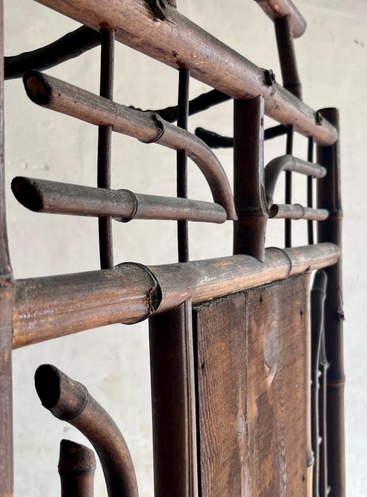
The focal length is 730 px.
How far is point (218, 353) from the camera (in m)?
0.667
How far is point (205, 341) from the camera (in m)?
0.643
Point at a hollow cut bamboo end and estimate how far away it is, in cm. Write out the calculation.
Position in the image: (37, 88)
Opposite edges: (29, 72), (46, 104)
Span in the image = √((46 − 29)² + (104 − 72)²) = 36 px
Actual span ≈ 2.5 cm
Distance = focal length × actual span / span in the image = 730 × 2.5 / 36 = 50.7 cm
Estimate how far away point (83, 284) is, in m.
0.512
